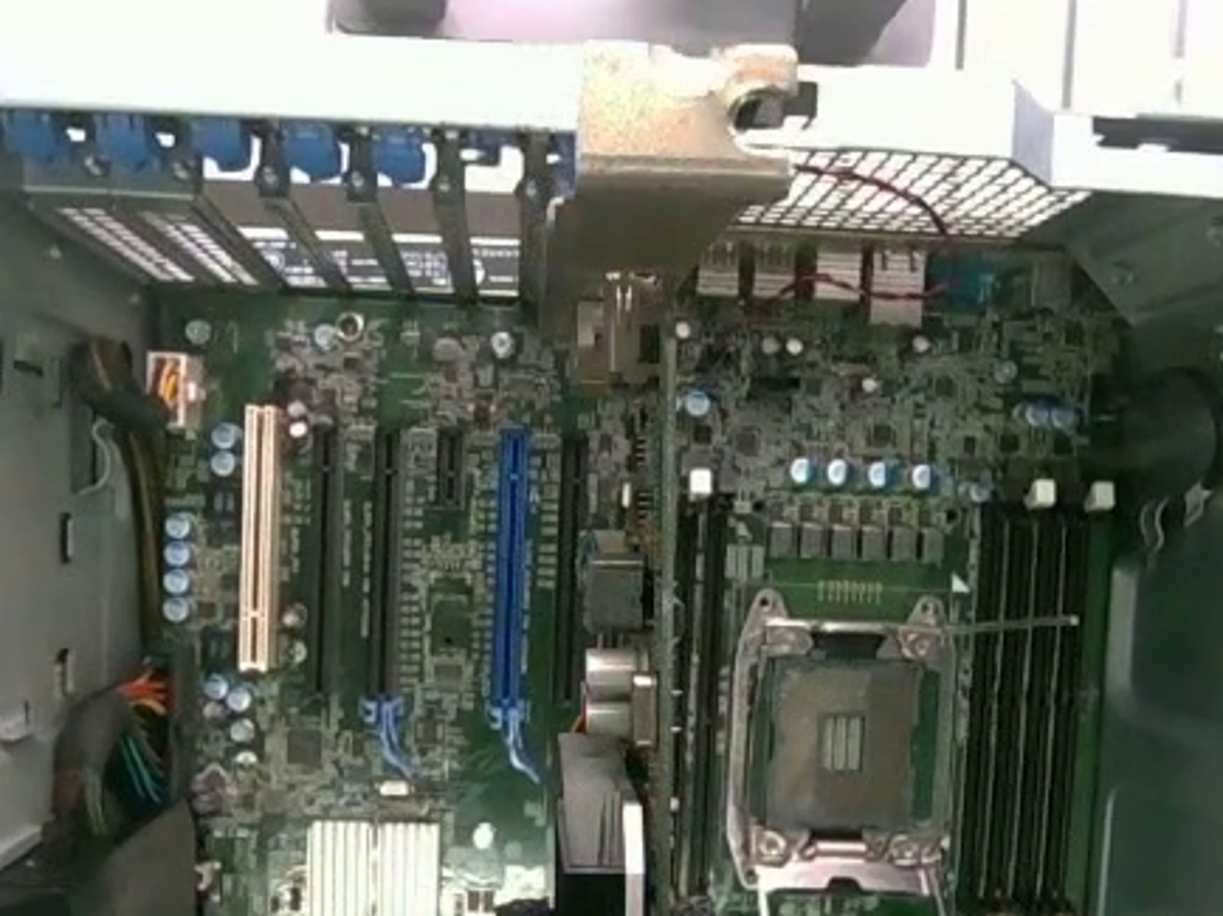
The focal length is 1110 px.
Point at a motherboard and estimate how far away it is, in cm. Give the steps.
Pixel: (418, 525)
Opposite edges: (178, 653), (1100, 653)
Apparent size = 1100 - 178 = 922 px
True size: about 31.1 cm
Distance = focal length * true size / apparent size = 1110 * 31.1 / 922 = 37.4 cm
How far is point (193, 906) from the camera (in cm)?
35.3
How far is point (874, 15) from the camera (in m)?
0.36
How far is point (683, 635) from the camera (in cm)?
37.3
